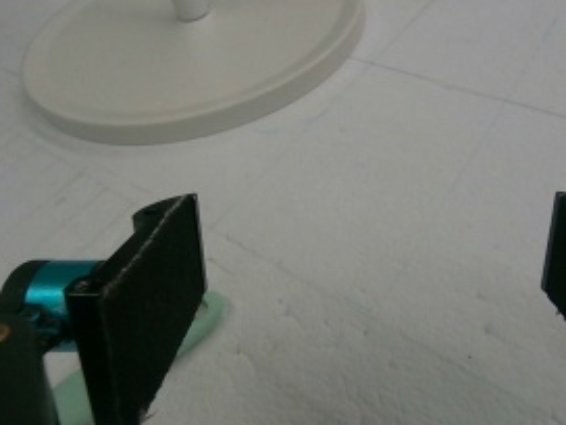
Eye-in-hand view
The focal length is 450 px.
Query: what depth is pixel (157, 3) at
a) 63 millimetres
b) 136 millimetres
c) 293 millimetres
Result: c)
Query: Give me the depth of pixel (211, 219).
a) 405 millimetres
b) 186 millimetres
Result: b)
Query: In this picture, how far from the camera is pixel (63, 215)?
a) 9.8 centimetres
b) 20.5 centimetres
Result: b)
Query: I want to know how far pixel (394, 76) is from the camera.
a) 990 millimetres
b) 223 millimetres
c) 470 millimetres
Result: b)
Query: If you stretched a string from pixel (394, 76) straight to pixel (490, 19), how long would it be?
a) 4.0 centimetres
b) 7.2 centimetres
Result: b)
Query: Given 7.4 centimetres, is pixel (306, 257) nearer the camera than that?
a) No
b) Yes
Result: a)
